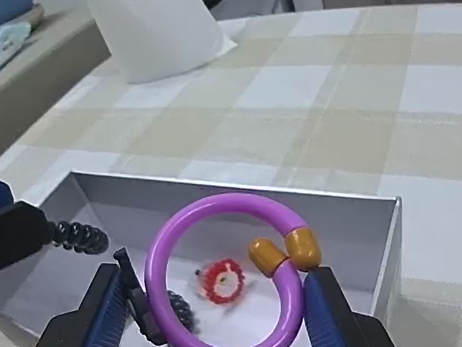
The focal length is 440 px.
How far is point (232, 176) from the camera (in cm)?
30.6
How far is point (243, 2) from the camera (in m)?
1.398
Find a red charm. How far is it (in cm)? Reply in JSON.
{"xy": [221, 282], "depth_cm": 21.5}
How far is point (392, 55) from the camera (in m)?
0.377
